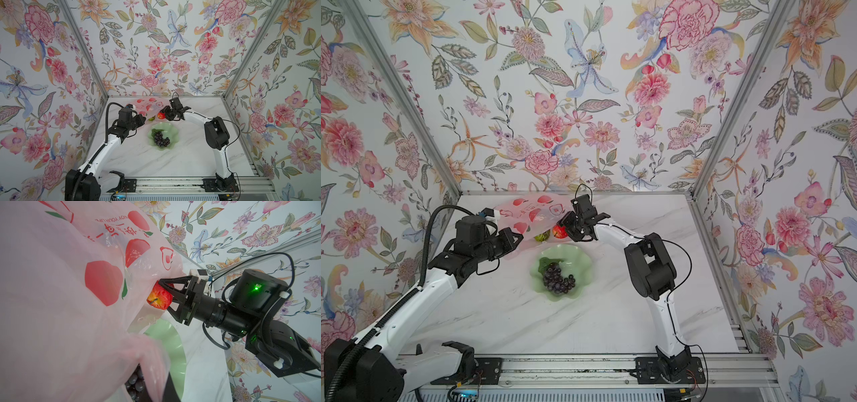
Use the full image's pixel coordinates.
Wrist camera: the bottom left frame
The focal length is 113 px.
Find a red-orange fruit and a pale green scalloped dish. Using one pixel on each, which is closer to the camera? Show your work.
Red-orange fruit: pixel (158, 299), depth ≈ 25.7 cm
Pale green scalloped dish: pixel (167, 340), depth ≈ 32.9 cm
Comparison: 25.7 < 32.9
Closer to the camera: red-orange fruit
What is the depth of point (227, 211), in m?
0.456
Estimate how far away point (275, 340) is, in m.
0.187
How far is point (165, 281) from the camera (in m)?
0.250
